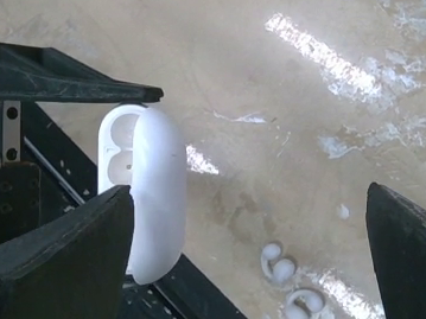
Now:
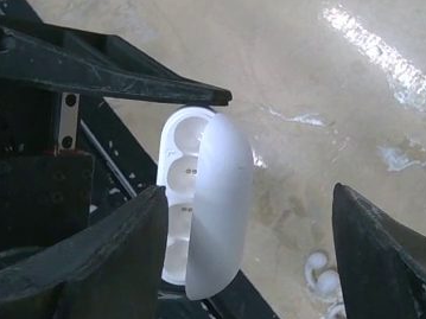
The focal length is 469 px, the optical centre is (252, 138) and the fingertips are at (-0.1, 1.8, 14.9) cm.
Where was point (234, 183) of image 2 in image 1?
[168, 170]
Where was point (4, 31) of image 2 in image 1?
out of view
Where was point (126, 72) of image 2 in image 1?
[60, 77]
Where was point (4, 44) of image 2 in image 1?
out of view
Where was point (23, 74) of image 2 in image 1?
out of view
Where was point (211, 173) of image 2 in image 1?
[147, 163]
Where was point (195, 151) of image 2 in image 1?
[131, 145]
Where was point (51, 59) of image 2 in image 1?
out of view
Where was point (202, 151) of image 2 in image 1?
[136, 144]
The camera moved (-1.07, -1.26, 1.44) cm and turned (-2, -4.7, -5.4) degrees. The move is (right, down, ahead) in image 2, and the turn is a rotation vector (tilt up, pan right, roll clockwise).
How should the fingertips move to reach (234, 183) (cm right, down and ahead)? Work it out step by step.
Match in image 1: (168, 170)
Lens distortion: small
Without the rotation = (168, 170) rotated by (2, 4.7, 5.4) degrees = (205, 147)
Disparity in y = 147 - 183 = -36 px
Pixels from centre = 147 - 138 = 9 px
Depth = (focal length × move down - pixels from centre × move ahead) / disparity = (469 × (-1.26) - 9 × 1.44) / (-36) = (-590.94 - 12.96) / (-36) = -603.9 / (-36) = 16.8 cm
Right of the camera = (x - centre x) × depth / focal length = (234 - 252) × 16.8 / 469 = -0.6 cm
Down from the camera = (y - centre y) × depth / focal length = (183 - 138) × 16.8 / 469 = 1.6 cm
From the fingertips = (right, down, depth) - fingertips = (-0.6, 1.6, 16.8) - (-0.1, 1.8, 14.9) = (-0.5, -0.2, 1.9) cm
If I closed now, would that point be between the fingertips? maybe
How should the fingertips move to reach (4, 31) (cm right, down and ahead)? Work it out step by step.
Match in image 1: out of view, so can't triangulate
Depth ≈ 15.4 cm
Right of the camera ≈ -8.3 cm
Down from the camera ≈ -3.6 cm
From the fingertips = (right, down, depth) - fingertips = (-8.3, -3.6, 15.4) - (-0.1, 1.8, 14.9) = (-8.2, -5.4, 0.5) cm
If I closed now, would that point be between the fingertips? no
